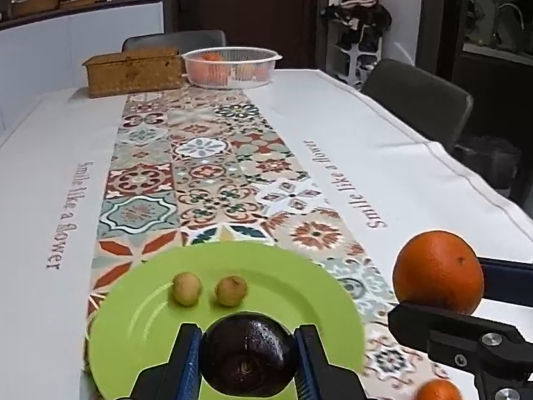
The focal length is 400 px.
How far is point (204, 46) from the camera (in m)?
1.197
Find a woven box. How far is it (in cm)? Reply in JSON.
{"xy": [134, 73], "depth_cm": 92.4}
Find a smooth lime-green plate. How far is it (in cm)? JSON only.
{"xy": [316, 307], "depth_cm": 33.0}
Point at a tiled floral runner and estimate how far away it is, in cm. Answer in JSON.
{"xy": [201, 159], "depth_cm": 59.8}
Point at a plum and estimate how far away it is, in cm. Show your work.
Location: (249, 356)
Edge pixels: (201, 355), (294, 355)
Span in pixels = 294 − 201 = 93 px
True span ≈ 2.6 cm
Depth = focal length × true span / span in pixels = 400 × 2.6 / 93 = 11.2 cm
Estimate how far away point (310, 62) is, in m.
2.298
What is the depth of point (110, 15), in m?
1.582
